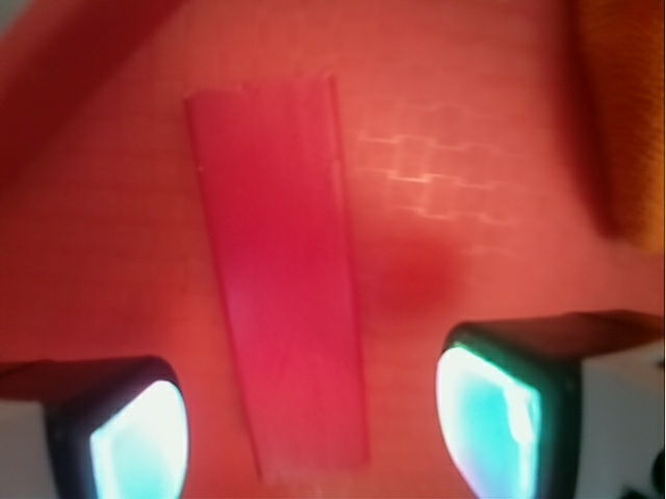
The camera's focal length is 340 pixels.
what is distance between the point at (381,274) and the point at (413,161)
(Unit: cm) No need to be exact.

3 centimeters

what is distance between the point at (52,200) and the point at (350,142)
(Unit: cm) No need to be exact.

9 centimeters

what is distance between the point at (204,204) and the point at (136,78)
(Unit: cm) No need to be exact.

4 centimeters

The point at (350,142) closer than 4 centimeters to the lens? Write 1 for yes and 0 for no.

0

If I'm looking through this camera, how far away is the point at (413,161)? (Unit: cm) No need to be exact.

10 centimeters

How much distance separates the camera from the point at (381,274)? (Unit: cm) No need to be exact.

10 centimeters

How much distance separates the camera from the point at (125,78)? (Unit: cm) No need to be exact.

9 centimeters

